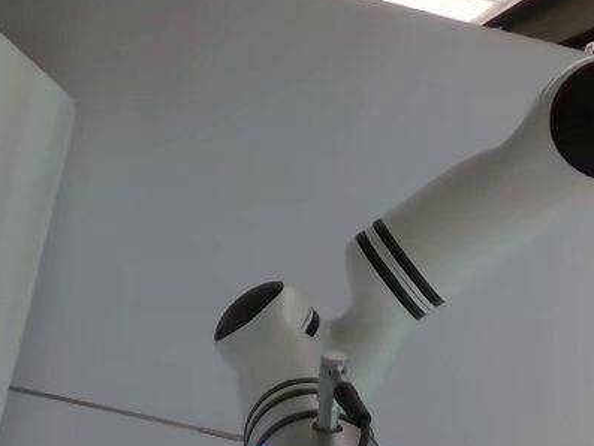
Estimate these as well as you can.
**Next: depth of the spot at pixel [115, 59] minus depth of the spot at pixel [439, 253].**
Around 24.1 cm.

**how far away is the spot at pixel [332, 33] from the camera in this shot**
Around 75.6 cm.

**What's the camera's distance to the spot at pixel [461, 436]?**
Around 79.2 cm.

